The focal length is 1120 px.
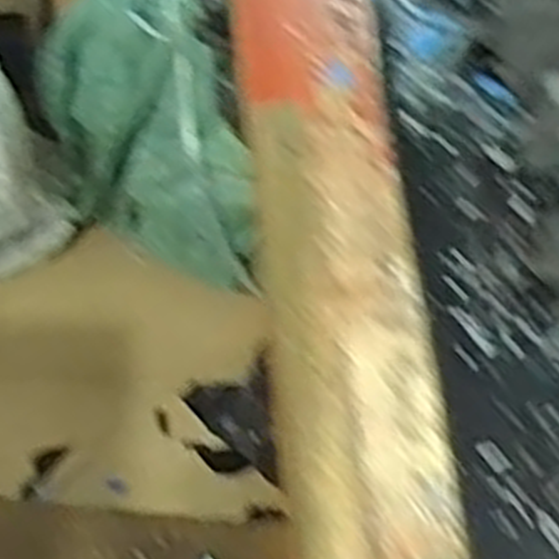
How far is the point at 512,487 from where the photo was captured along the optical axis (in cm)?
67.8

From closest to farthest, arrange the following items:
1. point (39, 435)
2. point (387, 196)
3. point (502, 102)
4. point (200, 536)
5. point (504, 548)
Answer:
point (504, 548) → point (387, 196) → point (502, 102) → point (200, 536) → point (39, 435)

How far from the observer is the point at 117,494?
1.762 meters

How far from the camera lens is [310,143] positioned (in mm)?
822

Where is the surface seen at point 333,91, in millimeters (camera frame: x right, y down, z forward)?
(43, -148, 880)

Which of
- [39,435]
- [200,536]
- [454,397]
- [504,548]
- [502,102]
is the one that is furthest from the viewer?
[39,435]

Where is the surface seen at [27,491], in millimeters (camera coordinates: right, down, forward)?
(-383, 322, 1693)

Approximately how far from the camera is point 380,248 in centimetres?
78.0

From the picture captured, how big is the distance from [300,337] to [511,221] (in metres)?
0.227

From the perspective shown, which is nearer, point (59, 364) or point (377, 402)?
point (377, 402)

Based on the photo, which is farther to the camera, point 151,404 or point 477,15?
point 151,404

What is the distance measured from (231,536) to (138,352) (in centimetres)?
37.7

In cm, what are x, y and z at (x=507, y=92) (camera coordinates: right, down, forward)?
(18.7, -15.4, 93.2)

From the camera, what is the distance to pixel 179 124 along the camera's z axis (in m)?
1.800

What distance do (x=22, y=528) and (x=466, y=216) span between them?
0.961 meters

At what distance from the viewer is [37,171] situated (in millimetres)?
1871

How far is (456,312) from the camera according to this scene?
76.2 centimetres

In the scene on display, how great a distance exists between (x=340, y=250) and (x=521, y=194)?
6.57 inches

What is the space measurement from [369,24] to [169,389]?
3.282ft

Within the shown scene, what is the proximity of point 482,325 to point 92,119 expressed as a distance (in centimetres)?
120.8

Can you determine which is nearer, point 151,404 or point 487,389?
point 487,389

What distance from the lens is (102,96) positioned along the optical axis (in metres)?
1.819

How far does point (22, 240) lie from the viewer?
1930 millimetres
